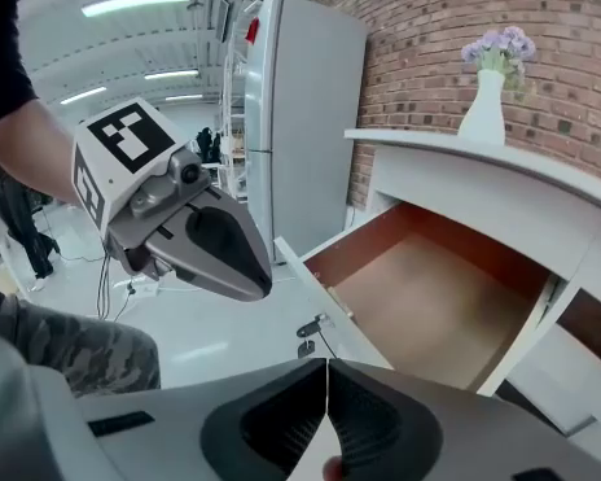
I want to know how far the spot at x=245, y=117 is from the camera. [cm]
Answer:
121.5 cm
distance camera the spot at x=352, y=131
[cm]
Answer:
27.8 cm
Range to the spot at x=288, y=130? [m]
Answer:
0.961 m
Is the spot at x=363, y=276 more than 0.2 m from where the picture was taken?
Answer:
yes
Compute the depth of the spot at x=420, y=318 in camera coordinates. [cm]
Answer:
27.0 cm
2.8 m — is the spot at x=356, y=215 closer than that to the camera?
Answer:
yes
